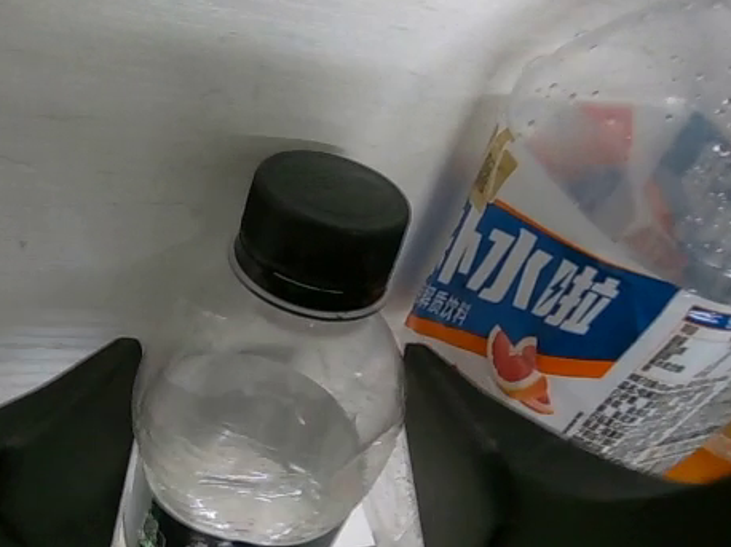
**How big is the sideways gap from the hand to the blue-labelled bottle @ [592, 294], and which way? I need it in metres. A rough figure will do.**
Right by 0.05 meters

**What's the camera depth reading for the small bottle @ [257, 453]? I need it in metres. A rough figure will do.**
0.11 meters

